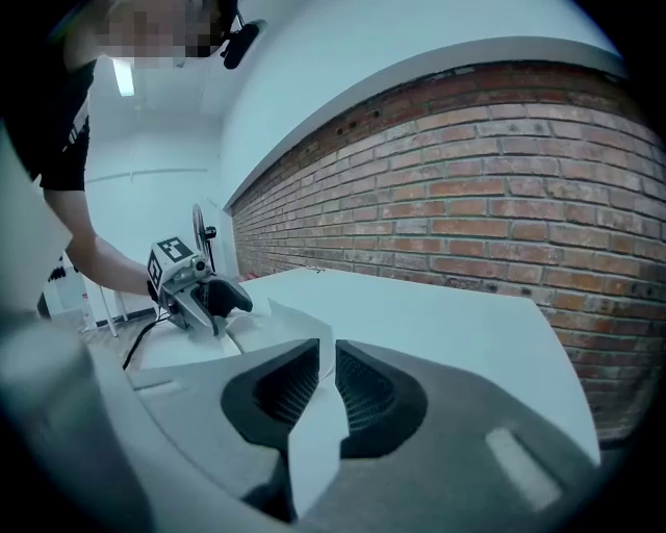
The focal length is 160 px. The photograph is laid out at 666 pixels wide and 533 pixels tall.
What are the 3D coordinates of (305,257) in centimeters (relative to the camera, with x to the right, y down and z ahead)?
(-16.3, -4.7, 96.8)

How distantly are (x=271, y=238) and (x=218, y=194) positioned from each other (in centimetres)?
191.0

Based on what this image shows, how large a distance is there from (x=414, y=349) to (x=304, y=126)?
36.62 inches

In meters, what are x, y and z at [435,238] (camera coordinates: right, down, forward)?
(0.335, -0.085, 0.449)

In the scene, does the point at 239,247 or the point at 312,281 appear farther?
the point at 239,247

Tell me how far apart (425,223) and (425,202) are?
0.224ft

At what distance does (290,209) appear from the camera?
3.263 feet

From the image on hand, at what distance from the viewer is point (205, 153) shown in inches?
73.36

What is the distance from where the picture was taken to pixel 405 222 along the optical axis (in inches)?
20.08

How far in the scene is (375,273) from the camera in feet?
2.084

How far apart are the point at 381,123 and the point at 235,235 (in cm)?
247.7

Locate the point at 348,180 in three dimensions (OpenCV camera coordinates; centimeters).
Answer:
(7.3, -37.3, 64.2)

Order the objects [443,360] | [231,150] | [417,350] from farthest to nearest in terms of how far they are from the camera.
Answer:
[231,150] → [417,350] → [443,360]

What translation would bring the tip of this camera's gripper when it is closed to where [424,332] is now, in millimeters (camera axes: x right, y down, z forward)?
(152, 53, 108)

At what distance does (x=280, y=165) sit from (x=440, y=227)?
1.105 metres

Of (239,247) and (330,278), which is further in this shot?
(239,247)

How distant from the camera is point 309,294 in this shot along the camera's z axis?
1.353 ft

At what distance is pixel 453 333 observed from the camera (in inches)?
7.70

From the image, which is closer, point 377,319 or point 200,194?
point 377,319

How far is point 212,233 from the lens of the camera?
1.761 meters

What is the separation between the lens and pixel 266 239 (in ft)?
4.485

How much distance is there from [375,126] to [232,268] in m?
2.845

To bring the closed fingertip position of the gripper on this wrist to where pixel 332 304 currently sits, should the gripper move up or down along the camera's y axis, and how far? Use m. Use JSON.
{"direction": "down", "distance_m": 0.035}

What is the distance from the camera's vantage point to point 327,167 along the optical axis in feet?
2.325

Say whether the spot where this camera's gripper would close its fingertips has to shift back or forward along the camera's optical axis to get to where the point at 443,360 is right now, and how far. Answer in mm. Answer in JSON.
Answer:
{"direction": "forward", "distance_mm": 46}

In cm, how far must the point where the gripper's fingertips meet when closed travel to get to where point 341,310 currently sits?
21.7

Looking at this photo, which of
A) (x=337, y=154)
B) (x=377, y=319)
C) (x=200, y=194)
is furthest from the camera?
(x=200, y=194)
